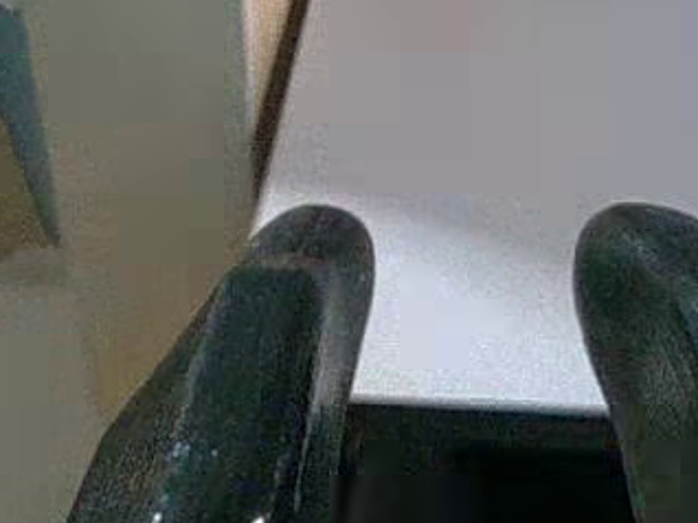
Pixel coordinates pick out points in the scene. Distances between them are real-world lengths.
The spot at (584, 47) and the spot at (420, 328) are 23.0 cm apart.
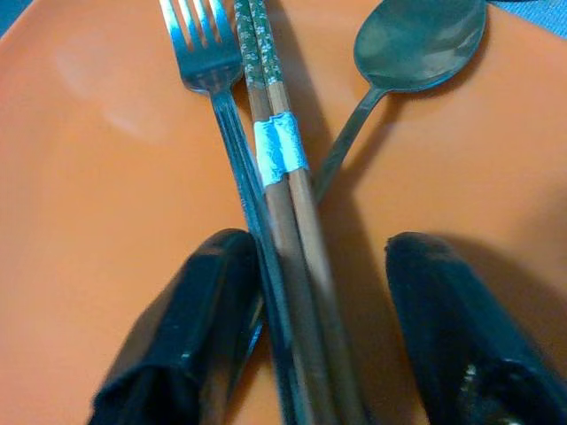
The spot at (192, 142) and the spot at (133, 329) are 7.5 cm apart.
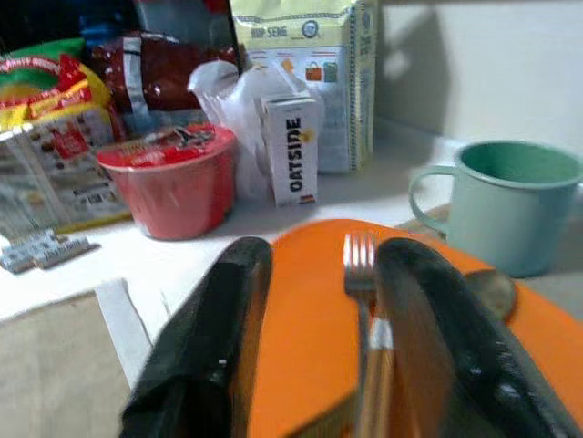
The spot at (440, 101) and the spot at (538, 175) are 17.8 cm apart.
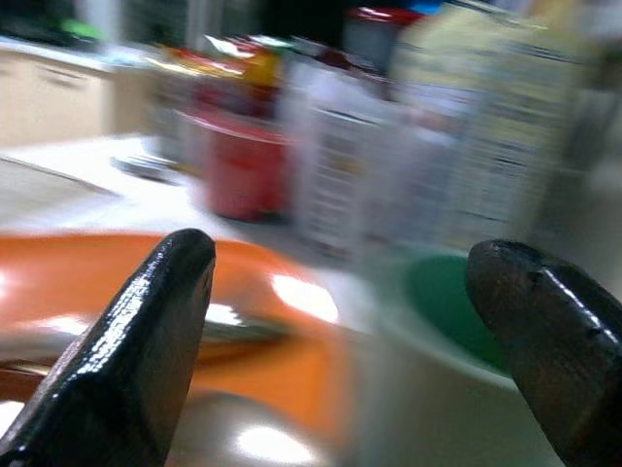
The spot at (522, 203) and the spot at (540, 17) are 13.6 cm apart.
